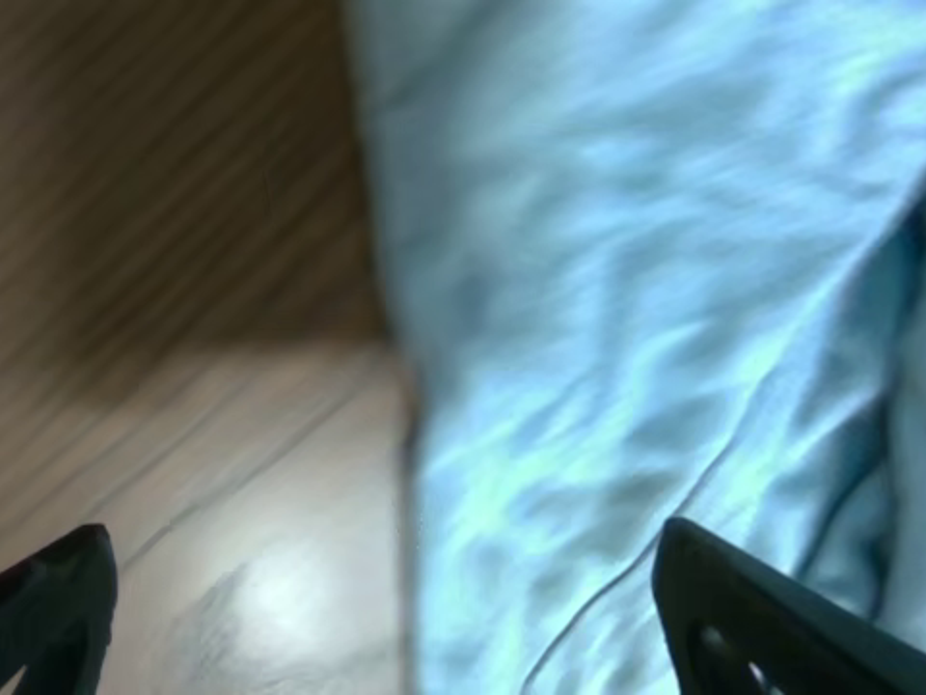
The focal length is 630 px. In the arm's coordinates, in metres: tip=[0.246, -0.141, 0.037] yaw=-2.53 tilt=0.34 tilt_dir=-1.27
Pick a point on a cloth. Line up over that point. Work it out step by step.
Cloth: pixel (687, 176)
Where the gripper would land: (357, 472)
Error right in the picture ≈ 0.075 m
Error up in the picture ≈ 0.068 m
Picture right, in the arm's axes = (cos(yaw), sin(yaw)) = (cos(-2.53), sin(-2.53)) = (-0.819, -0.574)
Picture up, in the arm's axes = (-sin(yaw), cos(yaw)) = (0.574, -0.819)
Move = error right × picture right + error up × picture up = 0.075 × (-0.819, -0.574) + 0.068 × (0.574, -0.819) = (-0.022, -0.099) m
Goal = tip + move = (0.246, -0.141) + (-0.022, -0.099) = (0.224, -0.240) m
Distance to move = √((-0.022)² + (-0.099)²) = 0.101 m
Lined up to begin with (within 0.02 m)? 0.101 ≥ 0.02, so no
